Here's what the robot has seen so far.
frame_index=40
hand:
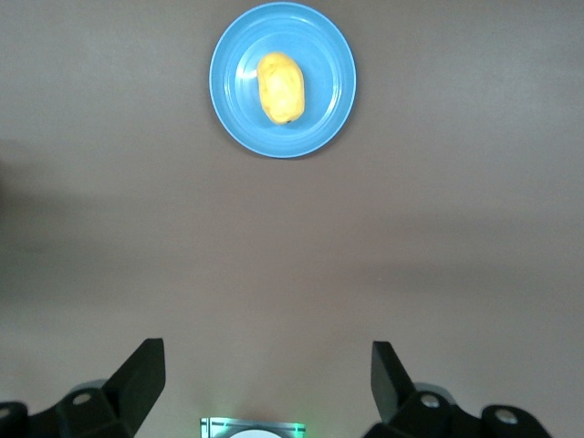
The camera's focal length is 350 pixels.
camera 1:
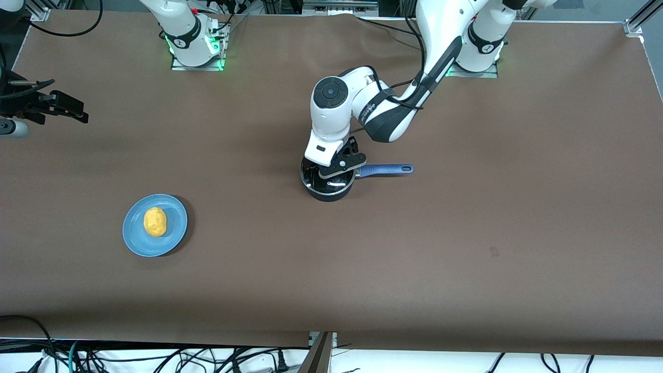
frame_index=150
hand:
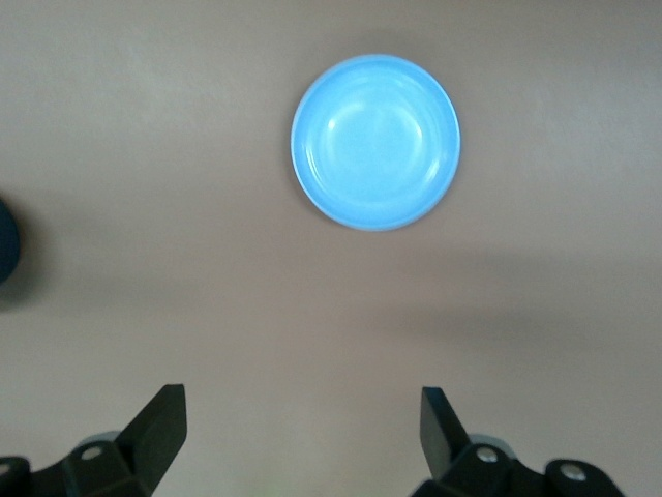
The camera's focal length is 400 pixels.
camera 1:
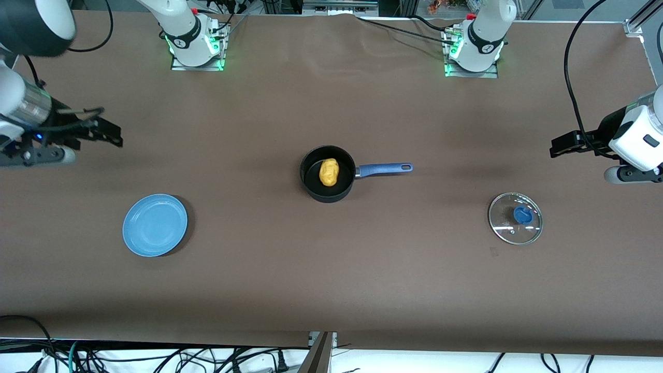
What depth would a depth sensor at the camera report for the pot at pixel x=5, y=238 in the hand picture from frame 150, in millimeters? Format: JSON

{"value_mm": 516}

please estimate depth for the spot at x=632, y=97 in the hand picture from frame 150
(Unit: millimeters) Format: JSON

{"value_mm": 478}

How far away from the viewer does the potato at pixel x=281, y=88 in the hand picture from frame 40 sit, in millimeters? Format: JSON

{"value_mm": 451}

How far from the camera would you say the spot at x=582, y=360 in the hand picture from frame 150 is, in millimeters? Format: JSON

{"value_mm": 544}

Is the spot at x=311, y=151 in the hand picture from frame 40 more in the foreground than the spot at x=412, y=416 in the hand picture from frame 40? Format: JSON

{"value": false}

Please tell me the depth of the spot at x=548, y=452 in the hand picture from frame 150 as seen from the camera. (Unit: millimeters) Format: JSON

{"value_mm": 572}

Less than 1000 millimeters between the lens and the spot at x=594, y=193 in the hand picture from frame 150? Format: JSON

{"value": true}

